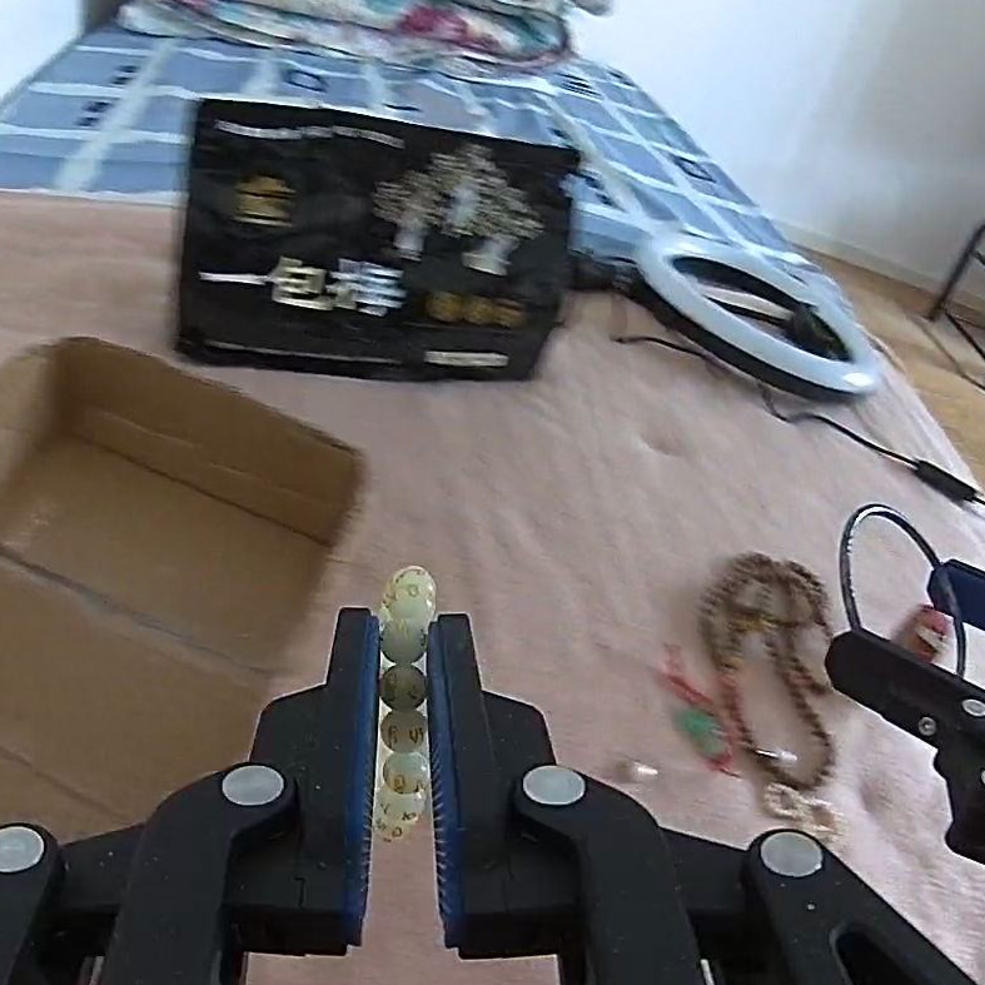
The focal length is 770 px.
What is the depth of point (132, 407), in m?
0.351
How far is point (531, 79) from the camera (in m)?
1.172
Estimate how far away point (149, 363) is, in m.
0.335
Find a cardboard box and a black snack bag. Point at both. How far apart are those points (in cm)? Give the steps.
Cardboard box: pixel (49, 618), depth ≈ 29.0 cm
Black snack bag: pixel (362, 245), depth ≈ 43.1 cm
Offset across the image ≈ 22.2 cm
Depth offset = 43.1 − 29.0 = 14.1 cm
Straight-line distance = √(offset across the image² + depth offset²) = √(22.2² + 14.1²) = 26.3 cm
